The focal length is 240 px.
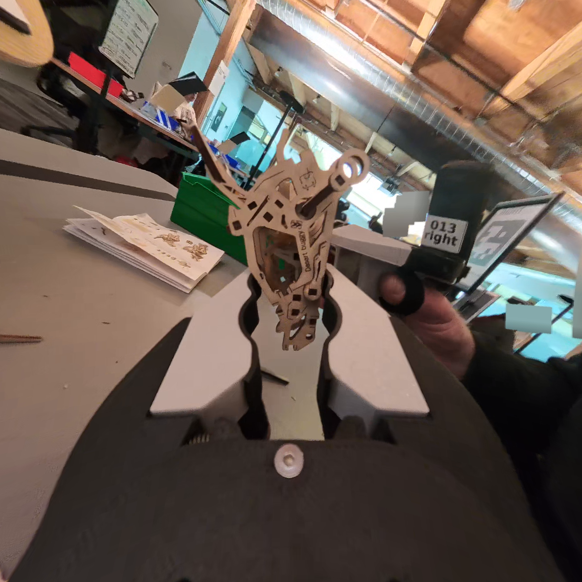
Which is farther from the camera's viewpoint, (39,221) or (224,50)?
(224,50)

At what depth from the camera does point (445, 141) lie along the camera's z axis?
143.72 inches

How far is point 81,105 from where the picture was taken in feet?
7.093

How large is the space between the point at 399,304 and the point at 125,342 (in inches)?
9.27

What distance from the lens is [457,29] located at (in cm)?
285.4

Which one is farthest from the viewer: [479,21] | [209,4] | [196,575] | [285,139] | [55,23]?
[209,4]

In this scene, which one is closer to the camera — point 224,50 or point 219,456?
point 219,456

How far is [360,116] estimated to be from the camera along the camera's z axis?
150.87 inches

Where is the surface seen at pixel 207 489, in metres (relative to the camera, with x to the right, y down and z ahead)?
(-0.016, 0.037, 0.045)

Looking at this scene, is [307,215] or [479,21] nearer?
[307,215]

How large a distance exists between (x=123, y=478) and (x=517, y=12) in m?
4.248

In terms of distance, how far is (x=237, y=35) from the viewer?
3.623 m

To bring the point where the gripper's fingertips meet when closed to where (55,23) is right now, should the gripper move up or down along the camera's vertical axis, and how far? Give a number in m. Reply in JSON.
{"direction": "up", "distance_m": 2.186}

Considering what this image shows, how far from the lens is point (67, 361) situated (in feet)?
0.579

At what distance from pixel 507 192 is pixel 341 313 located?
16.787 ft

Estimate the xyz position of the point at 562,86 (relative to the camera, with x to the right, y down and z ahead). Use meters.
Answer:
(2.994, -2.256, 2.690)

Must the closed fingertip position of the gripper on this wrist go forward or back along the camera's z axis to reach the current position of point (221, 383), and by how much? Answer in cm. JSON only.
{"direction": "back", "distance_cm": 8.3}

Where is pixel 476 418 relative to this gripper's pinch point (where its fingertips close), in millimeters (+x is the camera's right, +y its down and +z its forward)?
(46, 47, -91)

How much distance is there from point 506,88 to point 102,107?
4382 mm

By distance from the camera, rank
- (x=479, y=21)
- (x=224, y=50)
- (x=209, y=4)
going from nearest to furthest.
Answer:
(x=479, y=21)
(x=224, y=50)
(x=209, y=4)

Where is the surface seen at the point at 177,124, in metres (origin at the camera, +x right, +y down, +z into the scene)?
(-1.315, -1.933, 2.829)

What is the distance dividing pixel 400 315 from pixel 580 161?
15.805 ft

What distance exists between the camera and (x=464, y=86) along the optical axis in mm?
3279

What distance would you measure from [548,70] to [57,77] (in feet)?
14.579

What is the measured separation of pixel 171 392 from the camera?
66 millimetres

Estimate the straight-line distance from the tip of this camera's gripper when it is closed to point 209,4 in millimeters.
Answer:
7677

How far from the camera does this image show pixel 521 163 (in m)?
3.168
